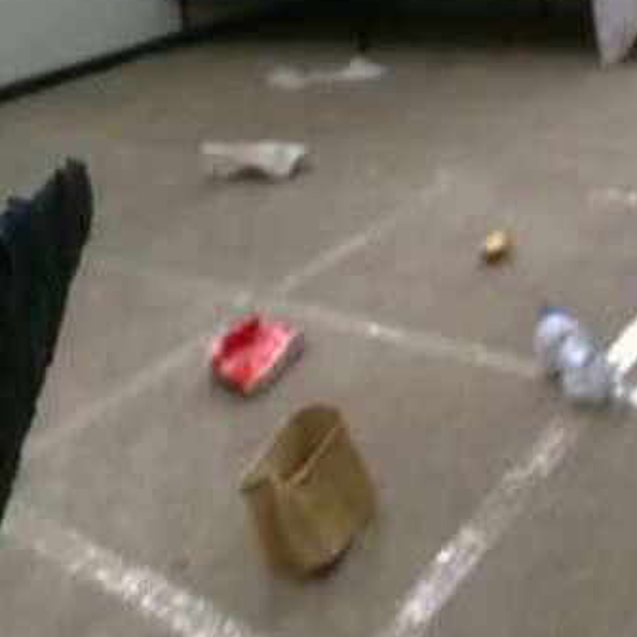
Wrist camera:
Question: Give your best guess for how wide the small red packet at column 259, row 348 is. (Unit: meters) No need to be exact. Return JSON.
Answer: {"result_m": 0.12}

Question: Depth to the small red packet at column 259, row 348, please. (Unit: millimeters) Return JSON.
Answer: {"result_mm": 1322}

